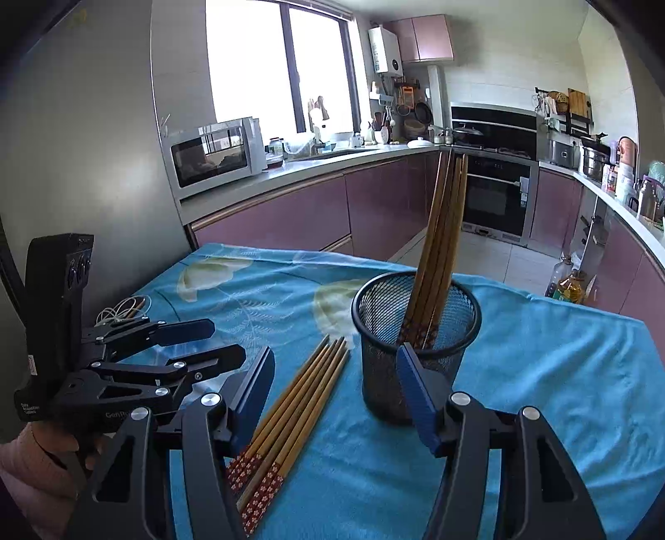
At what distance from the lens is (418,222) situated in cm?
198.9

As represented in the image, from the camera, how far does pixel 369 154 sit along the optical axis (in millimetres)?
1207

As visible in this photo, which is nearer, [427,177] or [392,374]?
[392,374]

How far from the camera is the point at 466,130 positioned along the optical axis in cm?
179.9

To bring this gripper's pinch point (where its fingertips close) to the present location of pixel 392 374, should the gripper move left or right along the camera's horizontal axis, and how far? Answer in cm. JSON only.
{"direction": "right", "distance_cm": 3.8}

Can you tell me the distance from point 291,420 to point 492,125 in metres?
2.76

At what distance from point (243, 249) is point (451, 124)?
8.592ft

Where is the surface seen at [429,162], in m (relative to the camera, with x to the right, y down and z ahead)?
(0.827, -1.081, 1.899)

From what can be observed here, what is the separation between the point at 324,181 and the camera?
1031mm

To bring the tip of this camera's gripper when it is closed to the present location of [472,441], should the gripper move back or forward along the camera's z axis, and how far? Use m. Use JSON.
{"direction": "back", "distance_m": 0.074}

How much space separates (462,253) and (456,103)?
1.62 meters

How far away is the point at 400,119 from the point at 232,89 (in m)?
1.80

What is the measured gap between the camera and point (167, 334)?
0.18 meters

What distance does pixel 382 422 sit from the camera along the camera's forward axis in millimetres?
195

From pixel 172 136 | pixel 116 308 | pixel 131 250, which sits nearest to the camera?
pixel 116 308

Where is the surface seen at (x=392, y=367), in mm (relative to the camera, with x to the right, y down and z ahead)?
(37, 51, 155)

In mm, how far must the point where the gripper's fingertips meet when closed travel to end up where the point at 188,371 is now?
91

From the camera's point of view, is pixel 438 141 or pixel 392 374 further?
pixel 438 141

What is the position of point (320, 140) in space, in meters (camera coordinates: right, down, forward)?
(-0.091, -1.008, 1.537)

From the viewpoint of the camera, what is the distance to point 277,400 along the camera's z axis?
0.727ft

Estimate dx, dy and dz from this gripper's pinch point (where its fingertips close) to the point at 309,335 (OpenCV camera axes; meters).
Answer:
(-0.030, 0.019, 0.167)

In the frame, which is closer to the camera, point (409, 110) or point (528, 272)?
point (528, 272)

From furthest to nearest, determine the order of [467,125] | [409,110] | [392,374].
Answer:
[409,110] → [467,125] → [392,374]

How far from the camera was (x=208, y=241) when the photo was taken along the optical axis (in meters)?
0.72

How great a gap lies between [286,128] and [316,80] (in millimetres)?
595

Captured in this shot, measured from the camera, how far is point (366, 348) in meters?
0.18

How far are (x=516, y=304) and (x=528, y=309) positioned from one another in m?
0.02
